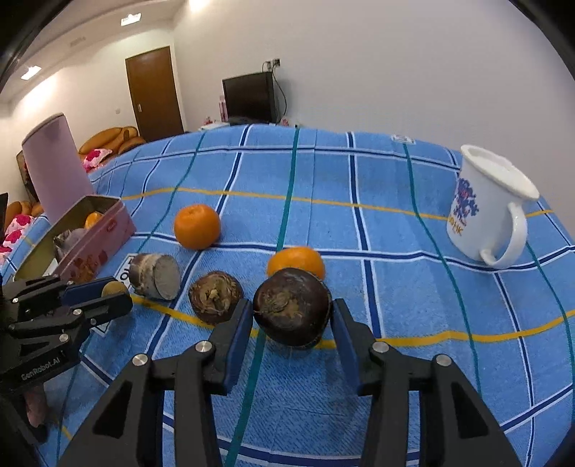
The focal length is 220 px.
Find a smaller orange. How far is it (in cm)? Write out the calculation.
Location: (304, 258)
Edge pixels: (269, 260), (323, 263)
Size in pixels = √((323 − 269)² + (263 − 260)²) = 54 px
Actual size ≈ 3.7 cm
Distance from the camera = focal length × actual size / size in pixels = 220 × 3.7 / 54 = 15.1 cm
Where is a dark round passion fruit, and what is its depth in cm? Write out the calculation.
Location: (292, 304)
Edge pixels: (255, 292), (327, 321)
Size in pixels = √((327 − 255)² + (321 − 292)²) = 78 px
Actual size ≈ 4.2 cm
Distance from the camera = focal length × actual size / size in pixels = 220 × 4.2 / 78 = 11.8 cm
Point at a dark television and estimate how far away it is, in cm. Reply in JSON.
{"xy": [250, 98], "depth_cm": 153.7}
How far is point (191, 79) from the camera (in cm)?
242.7
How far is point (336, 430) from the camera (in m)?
0.087
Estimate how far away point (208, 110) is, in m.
2.484
